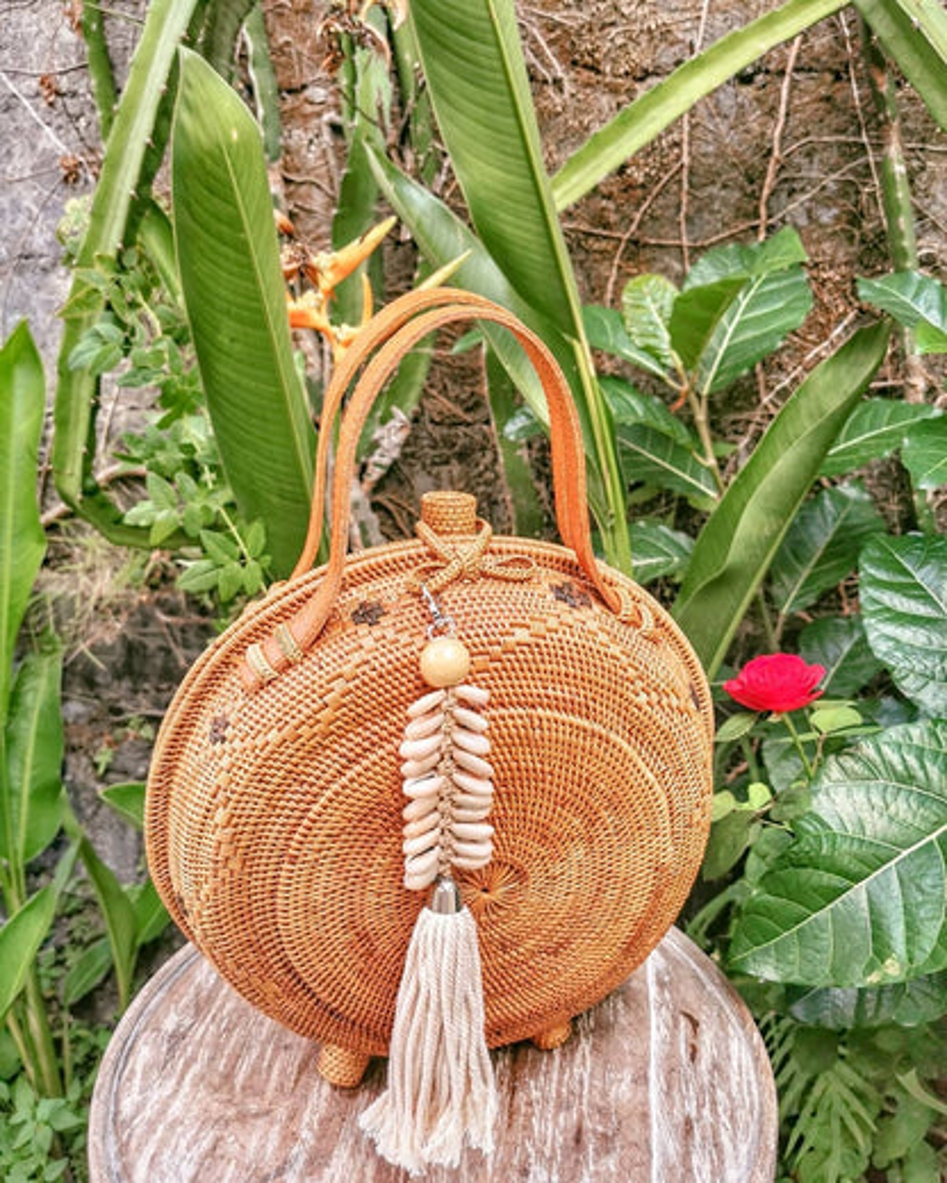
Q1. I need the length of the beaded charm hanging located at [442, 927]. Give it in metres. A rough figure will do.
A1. 0.20 metres.

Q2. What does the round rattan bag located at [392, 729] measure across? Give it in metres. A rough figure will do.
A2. 0.19 metres.

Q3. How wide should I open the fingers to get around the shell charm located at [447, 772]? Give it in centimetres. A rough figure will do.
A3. 3 centimetres.

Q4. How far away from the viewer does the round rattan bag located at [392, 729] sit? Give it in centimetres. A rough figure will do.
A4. 45 centimetres.

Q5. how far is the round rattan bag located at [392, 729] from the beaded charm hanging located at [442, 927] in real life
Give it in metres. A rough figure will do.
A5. 0.07 metres.

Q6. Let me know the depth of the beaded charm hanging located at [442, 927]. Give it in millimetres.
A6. 449 millimetres.

